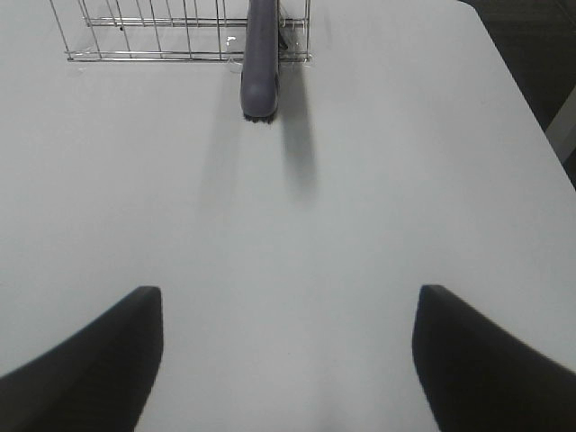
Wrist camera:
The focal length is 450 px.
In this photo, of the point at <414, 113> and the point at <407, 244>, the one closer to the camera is the point at <407, 244>.
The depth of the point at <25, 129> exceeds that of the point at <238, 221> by 6.6 centimetres.
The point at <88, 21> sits 59.3 centimetres from the camera.
